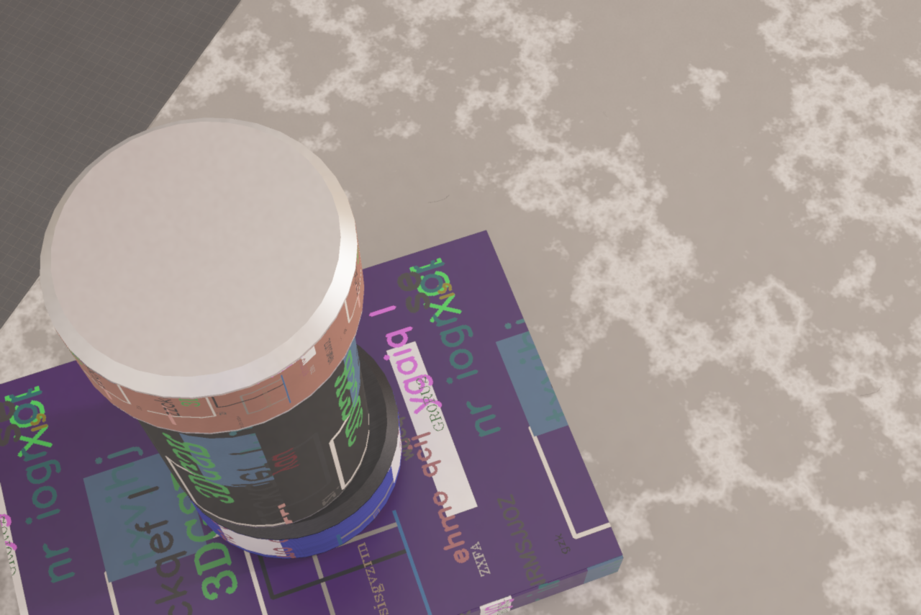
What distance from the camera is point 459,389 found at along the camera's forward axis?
522mm

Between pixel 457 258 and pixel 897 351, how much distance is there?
0.191 meters

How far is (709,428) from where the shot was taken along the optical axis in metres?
0.537

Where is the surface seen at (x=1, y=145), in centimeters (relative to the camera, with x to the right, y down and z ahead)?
(-48.0, -17.0, 136.2)

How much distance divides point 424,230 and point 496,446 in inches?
4.55

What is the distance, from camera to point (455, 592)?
0.486 meters

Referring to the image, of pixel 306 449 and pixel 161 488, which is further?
pixel 161 488

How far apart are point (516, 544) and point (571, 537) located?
0.021 m

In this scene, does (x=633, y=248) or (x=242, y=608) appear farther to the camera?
(x=633, y=248)

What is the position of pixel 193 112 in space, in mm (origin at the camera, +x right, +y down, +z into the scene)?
(-124, -91, 605)

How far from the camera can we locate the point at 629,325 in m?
0.558

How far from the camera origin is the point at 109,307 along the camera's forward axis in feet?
1.108

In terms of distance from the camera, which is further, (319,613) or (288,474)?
(319,613)

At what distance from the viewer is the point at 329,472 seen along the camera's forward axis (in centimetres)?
43.6

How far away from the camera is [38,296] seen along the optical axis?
56.4 cm

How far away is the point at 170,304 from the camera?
33.8 centimetres

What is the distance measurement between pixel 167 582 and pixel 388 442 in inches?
3.94
